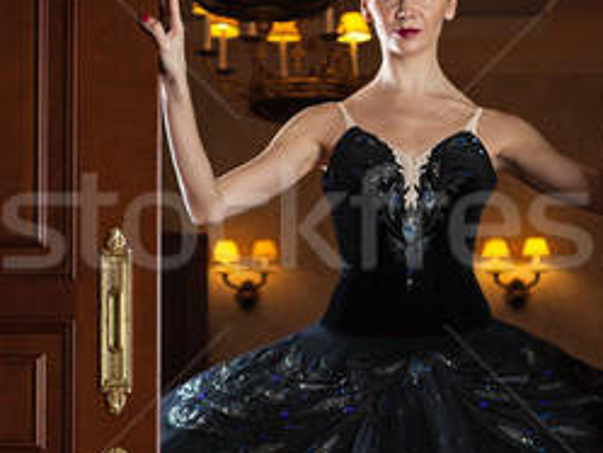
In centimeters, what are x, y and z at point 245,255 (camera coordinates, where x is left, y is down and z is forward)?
(32, 17, 890)

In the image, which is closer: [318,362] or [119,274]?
[119,274]

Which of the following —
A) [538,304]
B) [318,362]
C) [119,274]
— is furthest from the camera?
[538,304]

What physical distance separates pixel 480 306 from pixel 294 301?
212 inches

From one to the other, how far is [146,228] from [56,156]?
228 millimetres

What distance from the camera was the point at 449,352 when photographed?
3.38 m

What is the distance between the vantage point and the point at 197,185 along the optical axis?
3.24m

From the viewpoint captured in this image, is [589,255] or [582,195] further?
[589,255]

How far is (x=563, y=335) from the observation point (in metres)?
8.41

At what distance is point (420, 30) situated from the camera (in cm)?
348

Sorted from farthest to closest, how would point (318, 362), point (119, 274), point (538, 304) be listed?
point (538, 304) > point (318, 362) > point (119, 274)

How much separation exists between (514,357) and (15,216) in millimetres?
1141

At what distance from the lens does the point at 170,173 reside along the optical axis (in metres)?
8.57

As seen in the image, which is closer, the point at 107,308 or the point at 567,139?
the point at 107,308

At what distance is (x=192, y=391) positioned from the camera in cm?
352

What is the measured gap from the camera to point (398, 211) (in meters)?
3.46

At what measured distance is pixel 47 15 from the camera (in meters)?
2.93

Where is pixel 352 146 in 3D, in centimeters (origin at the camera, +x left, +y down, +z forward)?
(-12, -18, 346)

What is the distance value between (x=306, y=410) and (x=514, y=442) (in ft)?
1.51

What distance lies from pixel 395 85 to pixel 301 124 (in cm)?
24

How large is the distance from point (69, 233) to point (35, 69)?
0.33 metres

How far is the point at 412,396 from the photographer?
325 cm

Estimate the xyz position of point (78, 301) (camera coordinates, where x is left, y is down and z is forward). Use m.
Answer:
(0.42, 0.14, 2.91)
